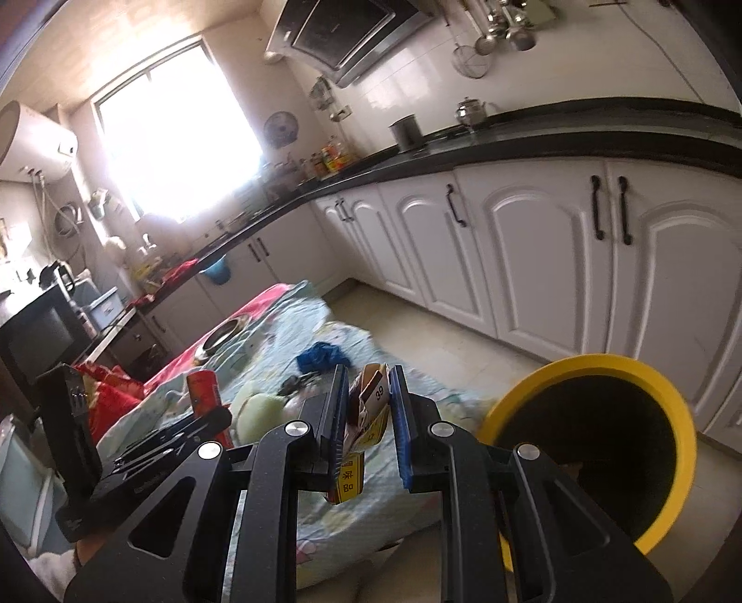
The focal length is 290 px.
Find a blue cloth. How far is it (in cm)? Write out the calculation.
Pixel: (323, 356)
Endpoints: (320, 341), (325, 371)
Apparent span = sqrt((325 - 320)^2 + (371 - 341)^2) = 30 px
Actual span ≈ 4.5 cm
Depth = focal length * actual span / apparent span = 290 * 4.5 / 30 = 43.5 cm
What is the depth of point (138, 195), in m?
1.554
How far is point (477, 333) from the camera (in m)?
1.121
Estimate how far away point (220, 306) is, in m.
1.559
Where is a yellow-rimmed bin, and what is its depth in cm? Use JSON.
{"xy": [598, 413], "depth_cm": 27.6}
